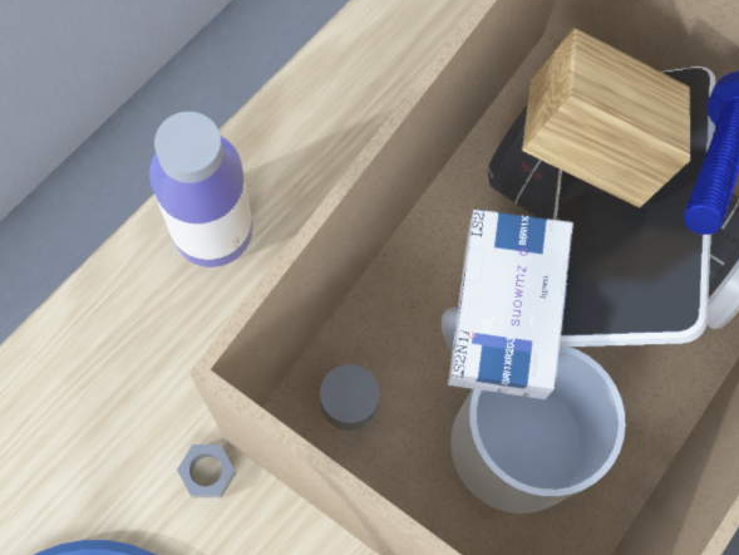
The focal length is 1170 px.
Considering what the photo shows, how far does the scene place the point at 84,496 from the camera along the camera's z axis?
0.60 metres

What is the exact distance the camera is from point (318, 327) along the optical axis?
612 millimetres

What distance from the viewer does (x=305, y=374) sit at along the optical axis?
2.028ft

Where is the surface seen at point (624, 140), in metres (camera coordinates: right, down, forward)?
(0.109, -0.059, 0.504)

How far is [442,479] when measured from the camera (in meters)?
0.60

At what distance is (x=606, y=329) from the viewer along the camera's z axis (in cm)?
51.6

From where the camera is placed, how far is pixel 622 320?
20.27 inches

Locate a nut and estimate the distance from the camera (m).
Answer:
(190,463), 0.592 m

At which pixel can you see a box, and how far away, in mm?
(511, 304), 498 mm

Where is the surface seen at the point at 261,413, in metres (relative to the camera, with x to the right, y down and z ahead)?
(-0.041, 0.052, 0.444)

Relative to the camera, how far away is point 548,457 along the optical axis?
1.978 ft

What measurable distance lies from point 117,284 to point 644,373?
0.29 meters

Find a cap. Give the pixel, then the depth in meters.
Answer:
[349, 397], 0.592 meters

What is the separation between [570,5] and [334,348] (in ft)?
0.74

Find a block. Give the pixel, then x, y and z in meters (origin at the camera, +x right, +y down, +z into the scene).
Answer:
[607,118], at (0.100, -0.067, 0.496)

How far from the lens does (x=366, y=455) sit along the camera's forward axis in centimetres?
60.7

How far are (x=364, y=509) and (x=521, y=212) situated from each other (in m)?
0.25
